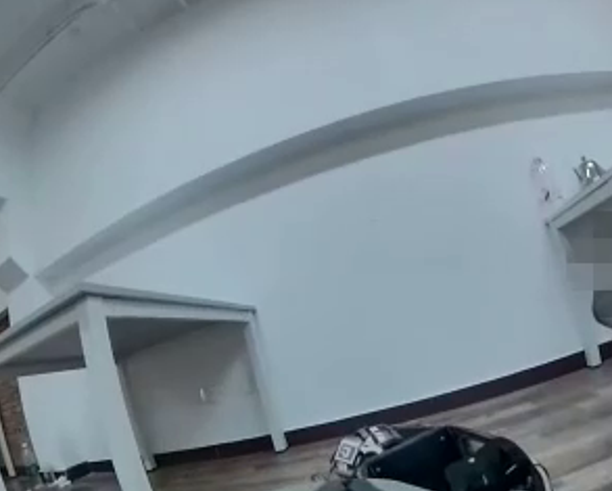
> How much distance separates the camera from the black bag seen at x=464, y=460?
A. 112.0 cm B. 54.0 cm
B
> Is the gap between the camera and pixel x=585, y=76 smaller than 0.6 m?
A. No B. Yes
A
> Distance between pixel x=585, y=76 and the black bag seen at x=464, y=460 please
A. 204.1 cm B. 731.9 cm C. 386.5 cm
A
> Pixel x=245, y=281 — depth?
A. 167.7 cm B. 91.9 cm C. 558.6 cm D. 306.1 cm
A
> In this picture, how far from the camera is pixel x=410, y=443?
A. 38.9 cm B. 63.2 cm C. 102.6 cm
B
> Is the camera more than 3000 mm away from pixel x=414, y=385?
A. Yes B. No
B
